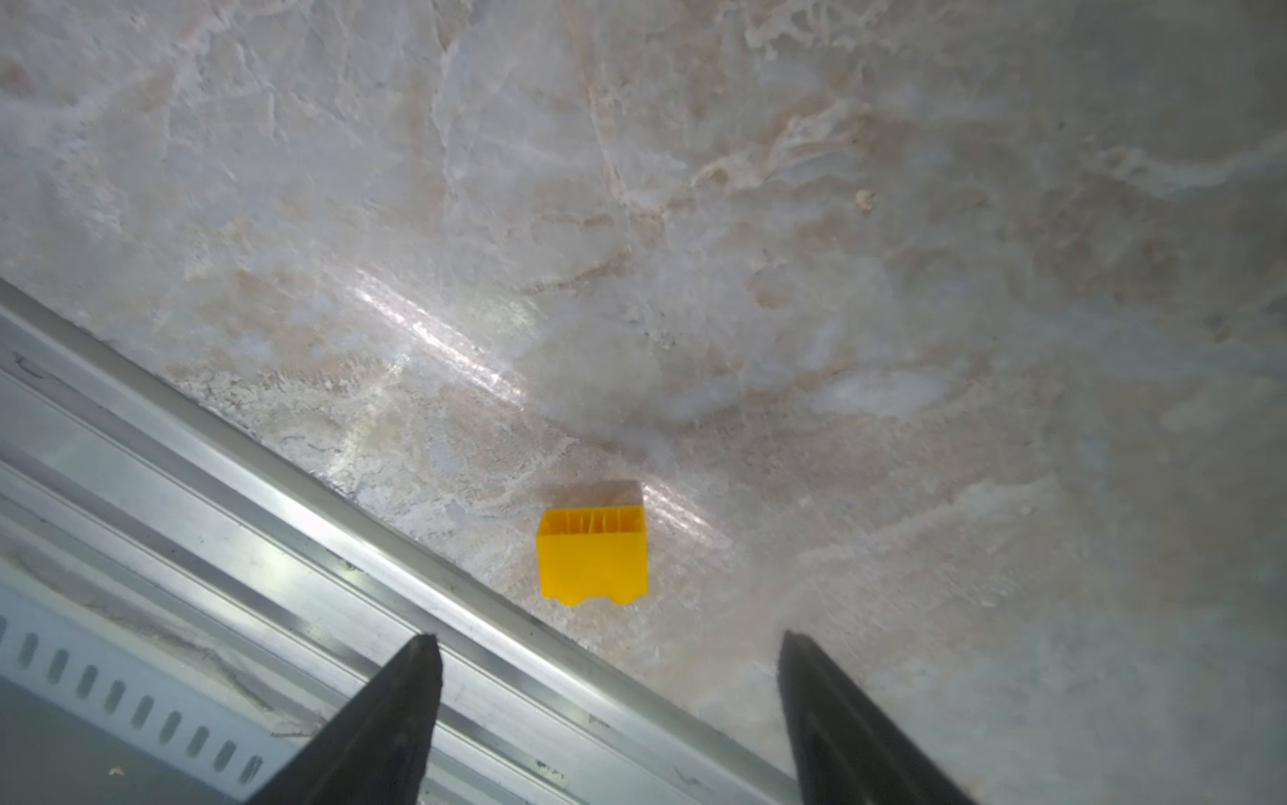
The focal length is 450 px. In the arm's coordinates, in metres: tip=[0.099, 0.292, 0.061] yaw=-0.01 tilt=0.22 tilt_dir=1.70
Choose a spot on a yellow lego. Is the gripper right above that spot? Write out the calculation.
Yellow lego: pixel (592, 543)
Spot straight below the gripper: (627, 559)
Error right in the picture ≈ -0.010 m
Error up in the picture ≈ 0.005 m
Picture right, in the arm's axes = (cos(yaw), sin(yaw)) = (cos(-0.01), sin(-0.01)) = (1.000, -0.010)
Picture up, in the arm's axes = (-sin(yaw), cos(yaw)) = (0.010, 1.000)
Move = error right × picture right + error up × picture up = -0.010 × (1.000, -0.010) + 0.005 × (0.010, 1.000) = (-0.010, 0.005) m
Goal = tip + move = (0.099, 0.292) + (-0.010, 0.005) = (0.089, 0.297) m
Distance to move = √((-0.010)² + 0.005²) = 0.011 m
Lined up (within 0.02 m)? 0.011 < 0.02, so yes
